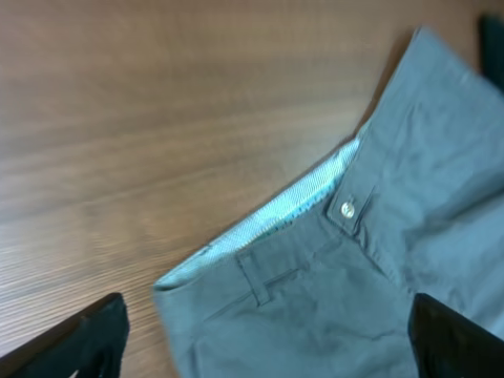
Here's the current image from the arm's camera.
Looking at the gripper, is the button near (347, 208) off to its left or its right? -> To line up with the button near (347, 208), the gripper must shift right.
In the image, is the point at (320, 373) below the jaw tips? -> Yes.
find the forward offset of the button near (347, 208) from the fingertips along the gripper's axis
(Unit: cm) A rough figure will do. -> Measured along the approach axis, the fingertips are short of the button near (347, 208) by 23 cm.
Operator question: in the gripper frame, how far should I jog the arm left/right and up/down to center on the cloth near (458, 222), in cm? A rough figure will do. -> Aligning the claw with the cloth near (458, 222) in the tool frame takes 21 cm to the right and 13 cm down.
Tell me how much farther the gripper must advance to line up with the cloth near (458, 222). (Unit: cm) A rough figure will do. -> Along the tool axis, the cloth near (458, 222) sits beyond the tool tip by 26 cm.
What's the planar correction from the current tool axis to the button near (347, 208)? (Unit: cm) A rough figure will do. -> The in-plane displacement from the gripper axis to the button near (347, 208) amounts to 8 cm to the right and 10 cm down.
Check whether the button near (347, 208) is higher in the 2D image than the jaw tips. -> Yes.
